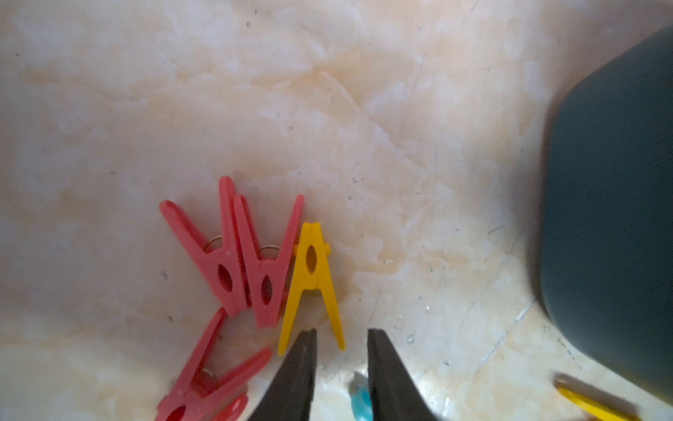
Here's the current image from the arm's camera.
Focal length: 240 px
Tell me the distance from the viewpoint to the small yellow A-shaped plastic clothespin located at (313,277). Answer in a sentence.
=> Measured from the camera, the small yellow A-shaped plastic clothespin located at (313,277) is 109 millimetres away.
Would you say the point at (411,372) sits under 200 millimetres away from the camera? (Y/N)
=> Y
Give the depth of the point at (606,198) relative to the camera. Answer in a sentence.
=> Looking through the camera, the point at (606,198) is about 93 millimetres away.
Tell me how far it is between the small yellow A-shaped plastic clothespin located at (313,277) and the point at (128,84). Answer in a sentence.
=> The segment joining the small yellow A-shaped plastic clothespin located at (313,277) and the point at (128,84) has a length of 123 millimetres.
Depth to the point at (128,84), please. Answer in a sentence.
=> Measured from the camera, the point at (128,84) is 115 millimetres away.
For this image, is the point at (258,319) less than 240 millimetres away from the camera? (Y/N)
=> Y
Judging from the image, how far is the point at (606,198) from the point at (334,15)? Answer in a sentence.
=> The distance separating the point at (606,198) and the point at (334,15) is roughly 146 millimetres.
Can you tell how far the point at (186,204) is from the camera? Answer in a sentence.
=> In camera coordinates, the point at (186,204) has a depth of 115 millimetres.
